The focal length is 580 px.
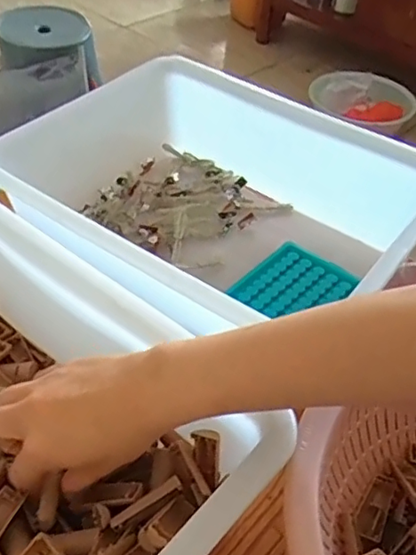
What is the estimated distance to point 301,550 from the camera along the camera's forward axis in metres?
0.293

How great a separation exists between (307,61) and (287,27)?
0.988 feet

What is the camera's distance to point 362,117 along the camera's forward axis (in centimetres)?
166.8

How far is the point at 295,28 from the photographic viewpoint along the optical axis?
2.230m

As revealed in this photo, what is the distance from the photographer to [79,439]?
330 mm

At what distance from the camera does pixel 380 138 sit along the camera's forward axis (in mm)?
564

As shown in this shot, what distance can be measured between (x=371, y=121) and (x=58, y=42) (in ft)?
2.889

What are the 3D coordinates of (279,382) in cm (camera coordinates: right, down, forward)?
(3.8, 5.5, 30.0)

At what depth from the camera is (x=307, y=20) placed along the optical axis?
206.2cm

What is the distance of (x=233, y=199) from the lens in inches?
25.77

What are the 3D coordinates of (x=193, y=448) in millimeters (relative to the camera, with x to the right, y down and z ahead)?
(-10, 112, 373)

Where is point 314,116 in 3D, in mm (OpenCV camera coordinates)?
(108, -164, 595)

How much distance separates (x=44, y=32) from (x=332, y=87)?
823 millimetres

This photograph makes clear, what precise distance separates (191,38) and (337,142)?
1.855 m

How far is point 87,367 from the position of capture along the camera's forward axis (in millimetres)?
347

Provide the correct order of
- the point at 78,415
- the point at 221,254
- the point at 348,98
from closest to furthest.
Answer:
the point at 78,415 < the point at 221,254 < the point at 348,98

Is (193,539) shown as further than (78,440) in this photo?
No

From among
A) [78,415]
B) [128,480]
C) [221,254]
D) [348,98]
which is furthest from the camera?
[348,98]

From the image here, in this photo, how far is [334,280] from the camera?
1.833ft

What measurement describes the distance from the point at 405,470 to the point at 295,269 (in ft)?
0.749

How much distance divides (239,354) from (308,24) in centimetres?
202.8

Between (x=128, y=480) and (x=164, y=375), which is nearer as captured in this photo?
(x=164, y=375)

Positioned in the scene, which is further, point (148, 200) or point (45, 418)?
point (148, 200)
